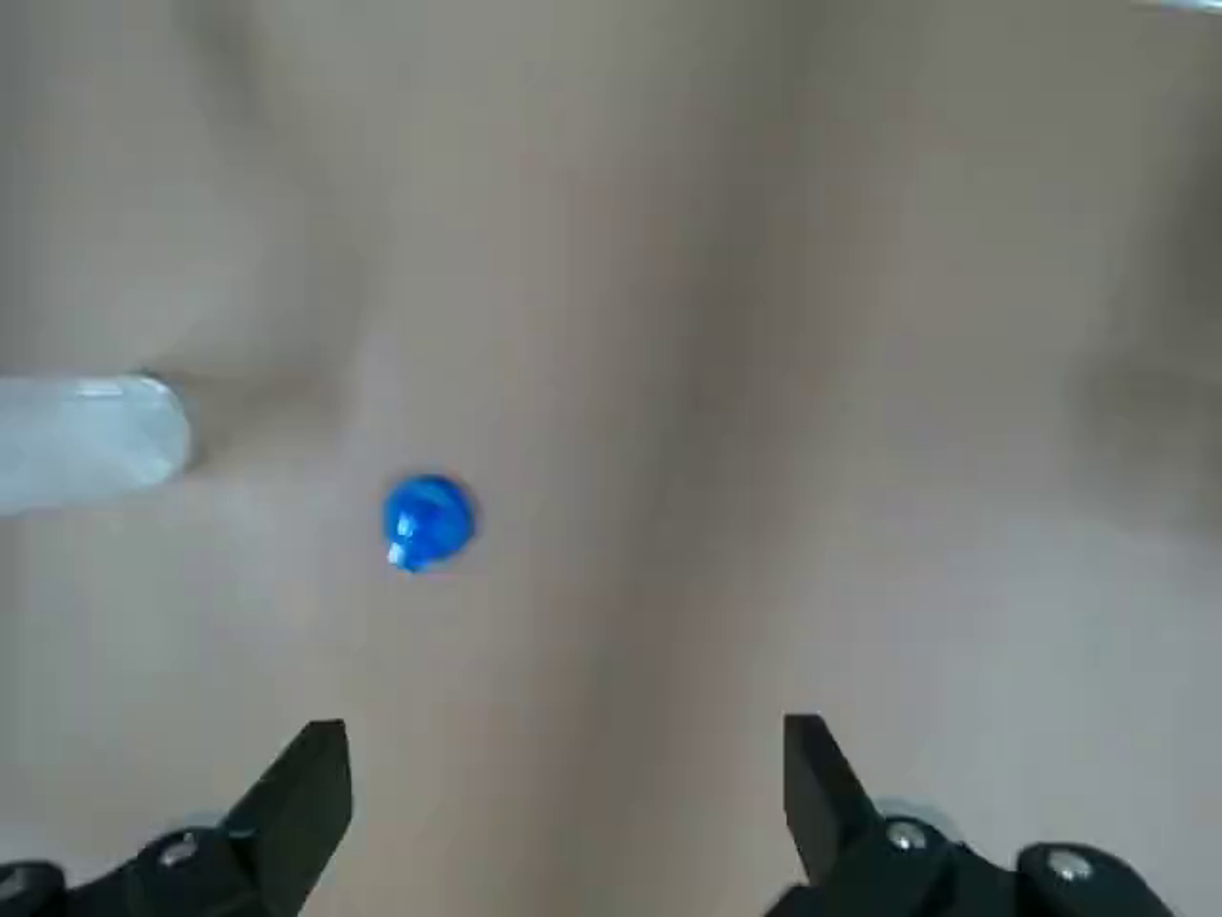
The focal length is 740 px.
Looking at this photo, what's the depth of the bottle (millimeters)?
484 mm

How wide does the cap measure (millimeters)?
67 mm

